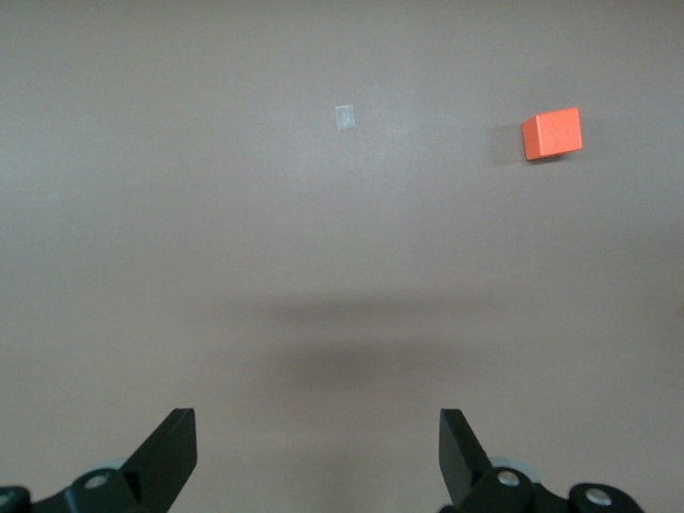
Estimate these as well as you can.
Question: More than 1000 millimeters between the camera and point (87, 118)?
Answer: no

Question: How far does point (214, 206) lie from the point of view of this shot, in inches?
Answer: about 22.3 inches

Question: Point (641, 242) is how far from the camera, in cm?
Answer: about 53.9 centimeters

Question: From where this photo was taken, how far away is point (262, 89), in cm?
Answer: about 54.1 centimeters

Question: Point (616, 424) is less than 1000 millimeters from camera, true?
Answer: yes

